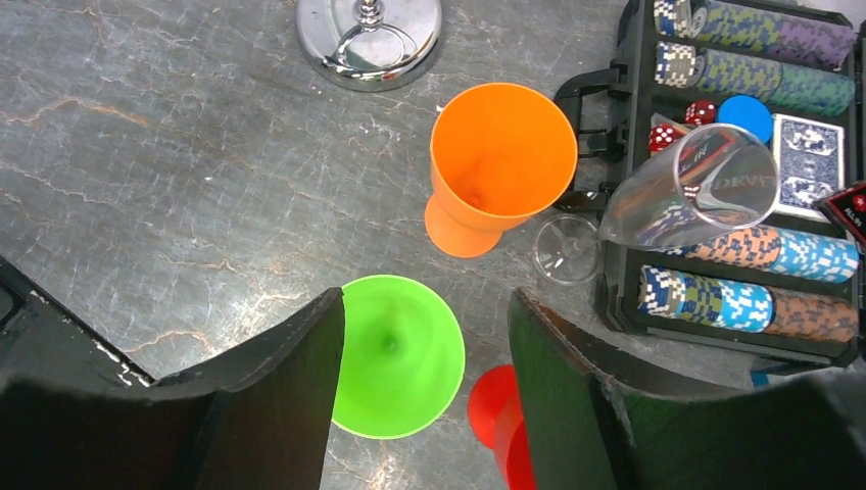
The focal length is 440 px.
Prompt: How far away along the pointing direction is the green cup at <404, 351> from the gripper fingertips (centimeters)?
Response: 6.2

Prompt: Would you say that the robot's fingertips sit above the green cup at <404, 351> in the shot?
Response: yes

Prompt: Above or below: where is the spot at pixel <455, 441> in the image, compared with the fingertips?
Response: below

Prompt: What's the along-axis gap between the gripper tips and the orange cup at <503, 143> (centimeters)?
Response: 17.5

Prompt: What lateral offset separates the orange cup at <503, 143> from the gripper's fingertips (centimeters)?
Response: right: 5.4

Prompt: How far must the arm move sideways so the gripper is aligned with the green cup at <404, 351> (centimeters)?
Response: left: 1.7

